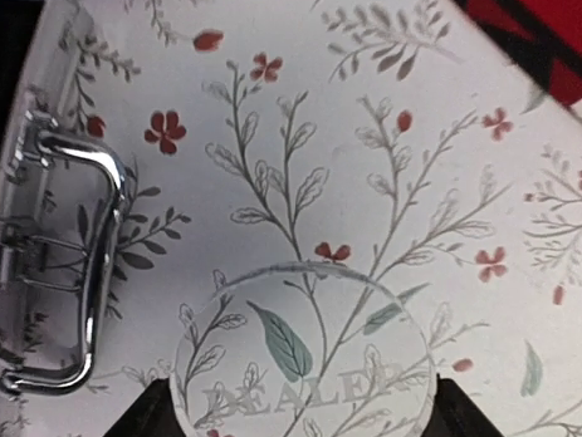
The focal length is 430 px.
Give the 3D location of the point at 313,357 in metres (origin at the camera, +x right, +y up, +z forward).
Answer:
(0.008, -0.053, 0.157)

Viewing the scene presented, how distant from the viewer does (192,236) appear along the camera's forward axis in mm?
158

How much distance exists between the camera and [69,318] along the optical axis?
16.2cm

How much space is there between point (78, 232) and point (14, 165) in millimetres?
40

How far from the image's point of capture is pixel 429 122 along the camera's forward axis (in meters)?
0.152

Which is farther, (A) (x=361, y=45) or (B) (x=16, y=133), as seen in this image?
(A) (x=361, y=45)

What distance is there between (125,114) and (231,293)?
0.266 ft

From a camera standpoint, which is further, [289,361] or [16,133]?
[289,361]

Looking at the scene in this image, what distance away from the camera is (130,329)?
0.529 ft

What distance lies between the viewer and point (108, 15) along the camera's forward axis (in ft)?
0.514

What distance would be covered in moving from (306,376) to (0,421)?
13.9cm

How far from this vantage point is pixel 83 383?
0.153 meters

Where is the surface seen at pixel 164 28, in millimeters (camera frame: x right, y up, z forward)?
(-52, 76, 156)

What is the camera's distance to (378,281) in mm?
155

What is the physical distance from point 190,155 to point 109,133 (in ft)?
0.117

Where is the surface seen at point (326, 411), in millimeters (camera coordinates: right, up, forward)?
(13, -76, 157)

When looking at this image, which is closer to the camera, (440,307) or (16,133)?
(16,133)

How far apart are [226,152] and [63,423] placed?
0.146 m

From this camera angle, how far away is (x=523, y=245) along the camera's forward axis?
15.2 cm

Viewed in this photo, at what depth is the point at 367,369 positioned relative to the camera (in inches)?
6.15

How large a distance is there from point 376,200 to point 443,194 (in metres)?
0.026
